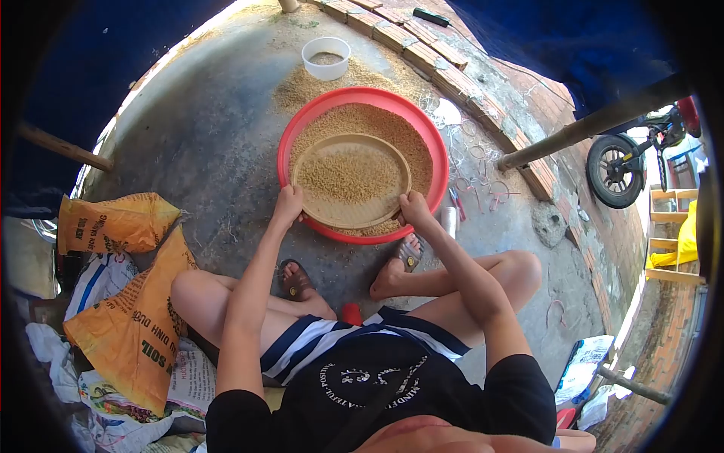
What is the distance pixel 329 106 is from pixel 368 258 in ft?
1.581

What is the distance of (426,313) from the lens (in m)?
0.452

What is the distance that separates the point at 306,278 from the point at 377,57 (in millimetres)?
907

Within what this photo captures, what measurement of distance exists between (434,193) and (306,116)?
1.402 ft

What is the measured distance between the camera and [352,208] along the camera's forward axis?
49.2 cm

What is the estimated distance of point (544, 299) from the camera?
711mm

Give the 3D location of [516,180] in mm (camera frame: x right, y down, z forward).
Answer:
(627, -179, 763)

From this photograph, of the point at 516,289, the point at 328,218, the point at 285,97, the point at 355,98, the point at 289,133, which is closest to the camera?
the point at 516,289

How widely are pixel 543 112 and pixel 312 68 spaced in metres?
1.137

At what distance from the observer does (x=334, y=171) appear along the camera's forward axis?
527 mm

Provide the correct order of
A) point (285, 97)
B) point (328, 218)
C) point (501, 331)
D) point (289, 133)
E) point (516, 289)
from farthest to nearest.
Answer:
point (285, 97) → point (289, 133) → point (328, 218) → point (516, 289) → point (501, 331)

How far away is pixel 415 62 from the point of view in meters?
0.763

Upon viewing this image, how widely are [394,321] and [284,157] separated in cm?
49.4

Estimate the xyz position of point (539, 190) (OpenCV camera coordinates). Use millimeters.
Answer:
(730, -141, 726)

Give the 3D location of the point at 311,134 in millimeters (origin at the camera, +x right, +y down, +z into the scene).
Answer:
(-141, -265, 634)

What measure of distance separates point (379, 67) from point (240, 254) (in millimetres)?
869

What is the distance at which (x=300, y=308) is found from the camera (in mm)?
532

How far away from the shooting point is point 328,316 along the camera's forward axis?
595mm

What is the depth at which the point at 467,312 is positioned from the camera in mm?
392

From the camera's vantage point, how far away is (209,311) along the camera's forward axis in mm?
315

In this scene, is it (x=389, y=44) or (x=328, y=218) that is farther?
(x=389, y=44)

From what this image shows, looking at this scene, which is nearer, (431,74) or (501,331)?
(501,331)

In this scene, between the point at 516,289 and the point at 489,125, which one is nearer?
the point at 516,289
